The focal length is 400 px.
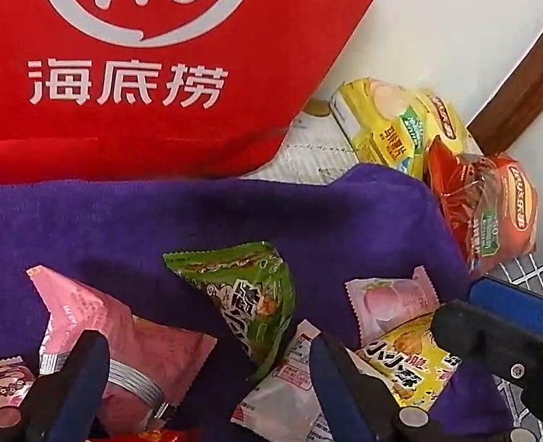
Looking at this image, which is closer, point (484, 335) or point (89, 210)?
point (484, 335)

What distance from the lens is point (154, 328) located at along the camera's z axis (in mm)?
182

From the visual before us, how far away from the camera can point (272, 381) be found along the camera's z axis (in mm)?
200

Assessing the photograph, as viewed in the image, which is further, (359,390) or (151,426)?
(151,426)

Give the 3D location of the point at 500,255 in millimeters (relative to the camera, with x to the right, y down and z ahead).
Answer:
(221, 30, 338)

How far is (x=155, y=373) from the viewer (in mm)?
152

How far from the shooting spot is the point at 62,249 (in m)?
0.189

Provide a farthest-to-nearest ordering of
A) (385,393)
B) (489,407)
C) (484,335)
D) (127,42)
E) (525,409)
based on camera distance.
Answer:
(525,409)
(489,407)
(127,42)
(484,335)
(385,393)

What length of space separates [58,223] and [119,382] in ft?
0.317

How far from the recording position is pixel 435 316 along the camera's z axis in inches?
5.50

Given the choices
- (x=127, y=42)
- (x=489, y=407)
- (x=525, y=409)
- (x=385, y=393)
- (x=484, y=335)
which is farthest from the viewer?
(x=525, y=409)

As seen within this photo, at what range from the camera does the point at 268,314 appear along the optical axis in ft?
0.614

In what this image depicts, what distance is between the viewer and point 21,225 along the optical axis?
17.5 centimetres

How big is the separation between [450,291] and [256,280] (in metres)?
0.169

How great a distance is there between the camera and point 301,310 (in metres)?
0.244

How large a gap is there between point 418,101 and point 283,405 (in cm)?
30.0

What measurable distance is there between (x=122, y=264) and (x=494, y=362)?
184 millimetres

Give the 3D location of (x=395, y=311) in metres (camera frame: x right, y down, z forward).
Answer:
(0.085, 0.060, 0.259)

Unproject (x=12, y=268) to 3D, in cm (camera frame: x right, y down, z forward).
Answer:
(-13.1, 2.4, 17.3)

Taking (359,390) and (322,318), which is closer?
(359,390)

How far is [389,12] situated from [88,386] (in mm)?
390

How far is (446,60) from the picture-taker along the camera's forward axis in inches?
17.33

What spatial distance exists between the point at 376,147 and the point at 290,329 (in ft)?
0.606
